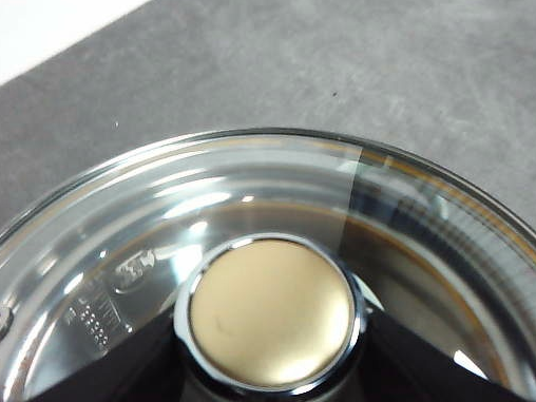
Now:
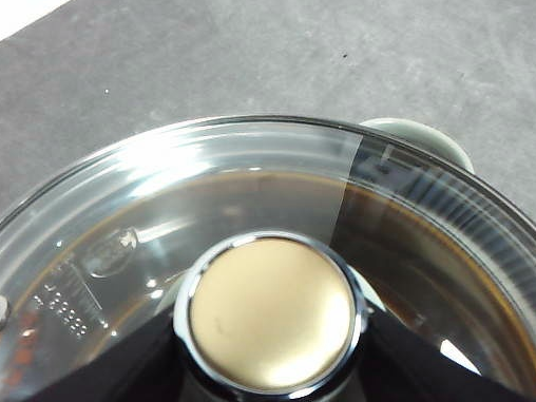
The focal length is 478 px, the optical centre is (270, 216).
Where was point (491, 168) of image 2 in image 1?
hidden
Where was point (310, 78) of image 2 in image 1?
[303, 114]
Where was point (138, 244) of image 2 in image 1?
[156, 261]
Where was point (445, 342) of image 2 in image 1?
hidden
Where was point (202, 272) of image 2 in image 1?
moved
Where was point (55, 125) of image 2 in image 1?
[69, 154]
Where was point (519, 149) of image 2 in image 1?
[492, 180]
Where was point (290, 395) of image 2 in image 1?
moved
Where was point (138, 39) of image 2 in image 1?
[146, 76]
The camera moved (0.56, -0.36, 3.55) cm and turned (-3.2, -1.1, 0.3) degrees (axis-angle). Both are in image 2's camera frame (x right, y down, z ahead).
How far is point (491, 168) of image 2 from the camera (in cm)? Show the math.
Match in image 1: hidden, so can't triangulate
Depth ≈ 38.9 cm
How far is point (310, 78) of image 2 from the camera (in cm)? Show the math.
Match in image 1: (303, 114)
Lens distortion: small
Without the rotation = (303, 114) rotated by (3.2, 1.1, -0.3) degrees = (312, 85)
Parallax in y = 85 - 78 = 7 px, too small to triangulate
Depth ≈ 44.9 cm
